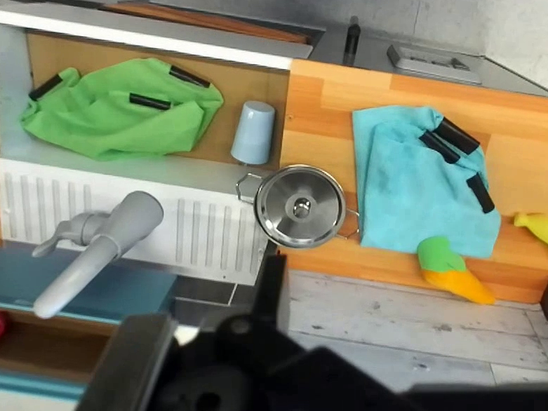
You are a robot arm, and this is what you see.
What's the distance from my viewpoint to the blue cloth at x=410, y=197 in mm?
558 mm

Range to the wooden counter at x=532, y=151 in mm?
519 mm

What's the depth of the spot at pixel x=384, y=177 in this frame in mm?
553 mm

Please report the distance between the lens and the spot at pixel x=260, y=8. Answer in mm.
1039 mm

